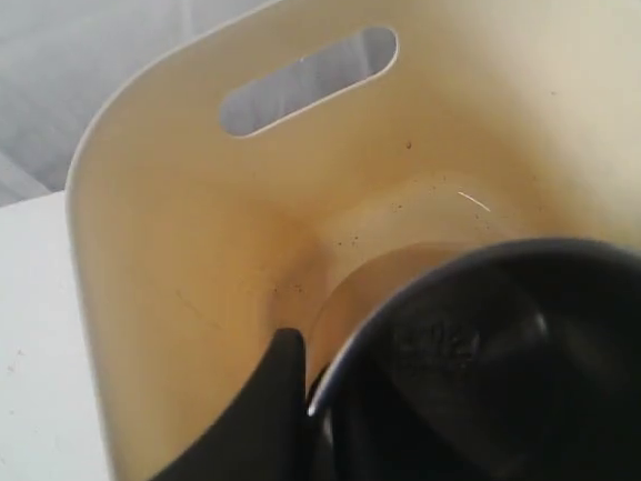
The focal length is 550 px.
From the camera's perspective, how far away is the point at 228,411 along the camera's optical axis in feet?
0.280

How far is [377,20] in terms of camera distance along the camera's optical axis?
8.04 inches

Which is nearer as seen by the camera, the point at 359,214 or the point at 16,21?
the point at 359,214

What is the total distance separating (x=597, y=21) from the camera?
0.166 metres

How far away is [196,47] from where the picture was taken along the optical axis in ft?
0.620

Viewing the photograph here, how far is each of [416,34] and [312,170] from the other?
0.258 feet

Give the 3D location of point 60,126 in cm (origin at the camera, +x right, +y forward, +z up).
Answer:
(-19.2, 40.0, 8.4)

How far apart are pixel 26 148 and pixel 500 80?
0.357 m

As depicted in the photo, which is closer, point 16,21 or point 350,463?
point 350,463

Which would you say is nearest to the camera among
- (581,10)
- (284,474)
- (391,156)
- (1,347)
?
(284,474)

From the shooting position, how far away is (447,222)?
279mm

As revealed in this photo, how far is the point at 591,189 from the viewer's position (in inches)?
7.92

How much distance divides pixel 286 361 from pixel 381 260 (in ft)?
0.598

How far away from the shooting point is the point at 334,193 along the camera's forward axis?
278mm

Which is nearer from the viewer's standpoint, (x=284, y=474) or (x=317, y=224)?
(x=284, y=474)

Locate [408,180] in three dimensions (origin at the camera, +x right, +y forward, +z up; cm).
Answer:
(4.6, 28.5, 3.1)

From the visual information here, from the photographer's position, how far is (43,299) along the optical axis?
327 mm

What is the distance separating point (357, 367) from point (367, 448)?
2.4 centimetres

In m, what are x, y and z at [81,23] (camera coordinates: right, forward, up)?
(-0.146, 0.331, 0.132)

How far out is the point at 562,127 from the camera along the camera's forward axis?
198 mm

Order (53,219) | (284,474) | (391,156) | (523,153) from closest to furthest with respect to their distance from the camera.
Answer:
(284,474) → (523,153) → (391,156) → (53,219)

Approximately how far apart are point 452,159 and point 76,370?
0.756 feet

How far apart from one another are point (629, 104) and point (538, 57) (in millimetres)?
36
